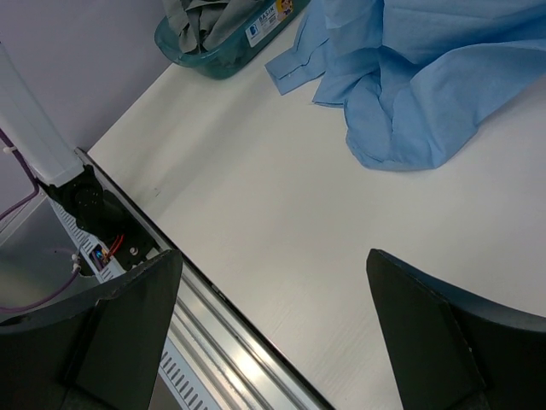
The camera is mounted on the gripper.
Input: How much distance separates the camera from point (170,207) in cm?
Output: 60.5
Input: How much distance separates the camera from point (251,32) in cm?
Output: 65.3
Input: How much distance separates the camera from point (408,395) in cm?
Output: 10.6
Input: How much distance separates the camera from point (425,141) in cm?
Output: 45.8
Input: How much distance separates the camera from point (374,317) in cm?
Output: 40.3
Input: How much distance separates the camera from point (323,332) in cm?
Output: 41.7
Input: Need depth of point (319,147) from the camera. Use cm.
Output: 54.3
Input: Measure the straight-line distance from point (251,32) to point (425,141). Use cm.
Output: 40.8
